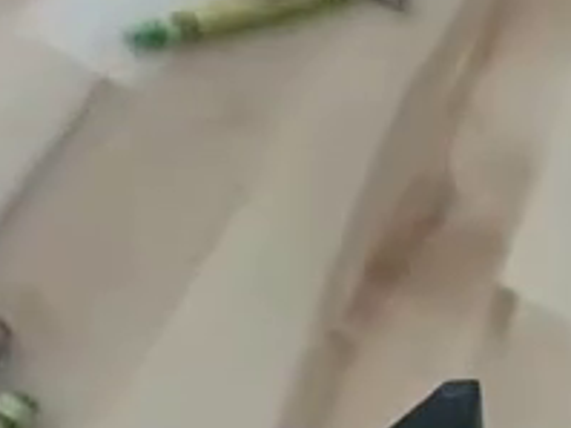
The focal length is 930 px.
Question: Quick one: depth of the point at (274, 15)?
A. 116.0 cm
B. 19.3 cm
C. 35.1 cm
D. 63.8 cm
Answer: C.

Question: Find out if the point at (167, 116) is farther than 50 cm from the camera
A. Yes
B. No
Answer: B.

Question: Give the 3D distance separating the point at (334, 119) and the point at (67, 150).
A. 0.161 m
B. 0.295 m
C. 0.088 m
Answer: C.

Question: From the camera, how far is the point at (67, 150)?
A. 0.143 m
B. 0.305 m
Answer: B.

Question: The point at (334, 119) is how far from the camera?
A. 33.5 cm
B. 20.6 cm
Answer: A.

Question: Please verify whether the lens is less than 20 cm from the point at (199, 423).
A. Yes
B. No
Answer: B.

